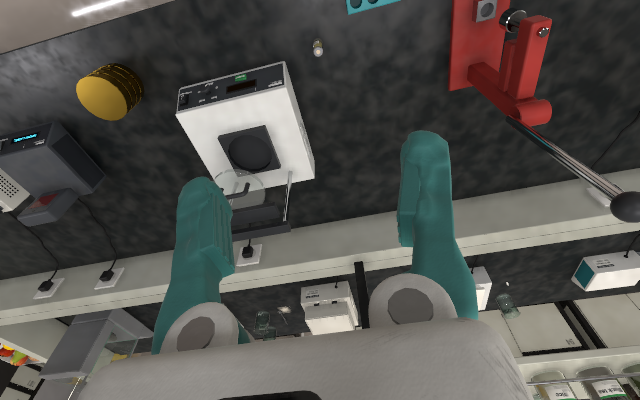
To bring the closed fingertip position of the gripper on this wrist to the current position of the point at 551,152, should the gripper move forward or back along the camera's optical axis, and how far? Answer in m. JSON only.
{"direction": "forward", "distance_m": 0.318}

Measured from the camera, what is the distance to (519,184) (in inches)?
39.06

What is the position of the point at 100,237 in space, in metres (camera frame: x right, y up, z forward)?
(-0.844, -0.144, 1.133)

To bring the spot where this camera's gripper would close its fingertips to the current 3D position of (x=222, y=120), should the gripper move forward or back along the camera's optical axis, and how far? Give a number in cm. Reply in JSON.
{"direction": "forward", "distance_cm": 59.4}

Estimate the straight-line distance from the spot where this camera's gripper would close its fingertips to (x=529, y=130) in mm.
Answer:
521

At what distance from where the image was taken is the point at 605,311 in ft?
8.885

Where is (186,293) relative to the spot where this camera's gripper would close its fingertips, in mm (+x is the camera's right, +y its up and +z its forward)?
(-33, -36, -40)

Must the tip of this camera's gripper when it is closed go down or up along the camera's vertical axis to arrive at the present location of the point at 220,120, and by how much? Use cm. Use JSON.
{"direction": "up", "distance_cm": 18.3}

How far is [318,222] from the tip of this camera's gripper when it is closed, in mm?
980

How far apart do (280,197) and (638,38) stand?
101.9 cm

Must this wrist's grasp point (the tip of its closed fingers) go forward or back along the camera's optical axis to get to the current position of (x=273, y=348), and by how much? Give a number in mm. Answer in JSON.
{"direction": "back", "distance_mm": 74}

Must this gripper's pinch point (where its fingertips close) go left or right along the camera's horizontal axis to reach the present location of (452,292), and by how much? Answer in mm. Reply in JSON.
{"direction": "right", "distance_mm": 34}

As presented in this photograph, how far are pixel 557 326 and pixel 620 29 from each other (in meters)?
2.950

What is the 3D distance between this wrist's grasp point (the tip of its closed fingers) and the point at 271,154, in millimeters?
677

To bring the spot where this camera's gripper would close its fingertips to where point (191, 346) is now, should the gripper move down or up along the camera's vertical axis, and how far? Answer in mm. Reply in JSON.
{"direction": "down", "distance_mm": 44}

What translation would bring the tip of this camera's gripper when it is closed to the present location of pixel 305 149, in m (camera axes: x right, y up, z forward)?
(-0.034, 0.123, 0.654)

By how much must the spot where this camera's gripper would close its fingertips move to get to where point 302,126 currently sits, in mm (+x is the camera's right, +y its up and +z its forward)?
(-43, 186, 665)

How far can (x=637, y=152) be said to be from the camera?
915 millimetres

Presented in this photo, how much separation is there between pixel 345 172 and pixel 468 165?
391 millimetres

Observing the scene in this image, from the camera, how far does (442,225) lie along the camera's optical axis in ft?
0.260
